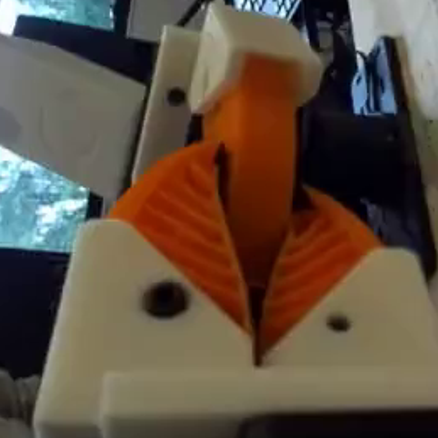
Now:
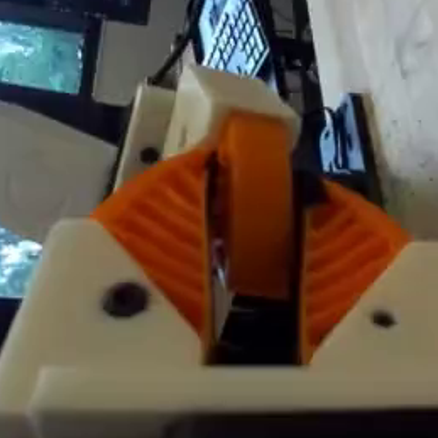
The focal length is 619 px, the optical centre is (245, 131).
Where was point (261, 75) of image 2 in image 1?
[291, 21]
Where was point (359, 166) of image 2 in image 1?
[391, 109]
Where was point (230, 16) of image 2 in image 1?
out of view
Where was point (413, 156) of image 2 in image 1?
out of view
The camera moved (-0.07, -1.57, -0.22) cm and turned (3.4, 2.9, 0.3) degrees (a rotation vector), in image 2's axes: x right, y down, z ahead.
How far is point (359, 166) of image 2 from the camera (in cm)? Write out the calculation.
Same point in image 1: (391, 109)
Lens distortion: small
With the camera's turn undone = (391, 109) rotated by (-3.4, -2.9, -0.3) degrees = (358, 145)
Shift in y = 145 − 166 = -21 px
Pixels from centre = 145 − 131 = 14 px
Depth = (focal length × move down − pixels from centre × move ahead) / shift = (619 × (-1.57) − 14 × (-0.22)) / (-21) = (-971.83 − (-3.08)) / (-21) = -968.75 / (-21) = 46.1 cm
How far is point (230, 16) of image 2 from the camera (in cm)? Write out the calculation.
Same point in image 1: out of view, so can't triangulate
Depth by eye ≈ 83.6 cm
